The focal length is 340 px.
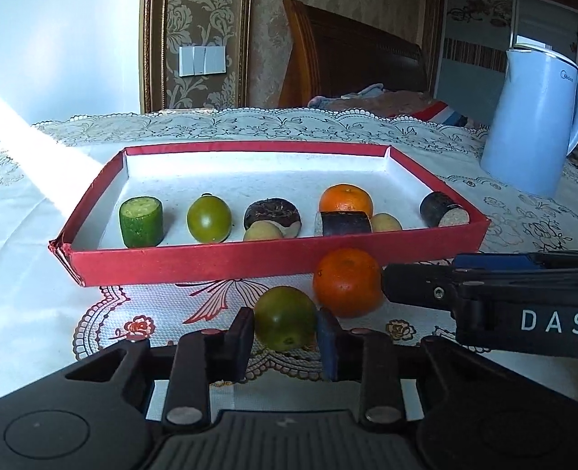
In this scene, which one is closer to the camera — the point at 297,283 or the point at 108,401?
the point at 108,401

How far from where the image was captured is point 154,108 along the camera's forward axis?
0.82 meters

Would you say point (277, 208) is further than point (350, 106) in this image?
No

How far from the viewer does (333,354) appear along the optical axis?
103mm

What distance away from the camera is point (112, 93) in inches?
29.65

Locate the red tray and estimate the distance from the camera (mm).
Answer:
(280, 260), 209 mm

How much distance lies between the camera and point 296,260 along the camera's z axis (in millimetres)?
211

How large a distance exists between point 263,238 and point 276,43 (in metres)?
1.21

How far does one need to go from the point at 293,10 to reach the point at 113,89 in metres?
0.77

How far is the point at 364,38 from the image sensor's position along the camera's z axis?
5.056ft

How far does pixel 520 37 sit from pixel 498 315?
3893 millimetres

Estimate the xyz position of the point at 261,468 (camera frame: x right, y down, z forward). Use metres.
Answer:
(-0.004, 0.039, 0.047)

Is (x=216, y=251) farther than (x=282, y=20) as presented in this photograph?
No

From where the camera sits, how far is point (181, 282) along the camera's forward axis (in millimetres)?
206

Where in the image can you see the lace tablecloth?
(8, 259)

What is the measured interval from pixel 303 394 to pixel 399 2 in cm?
255.7

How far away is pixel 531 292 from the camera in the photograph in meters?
0.08

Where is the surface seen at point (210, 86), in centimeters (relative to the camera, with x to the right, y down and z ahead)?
(-24.2, -45.8, 96.0)

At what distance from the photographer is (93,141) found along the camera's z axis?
1.502ft
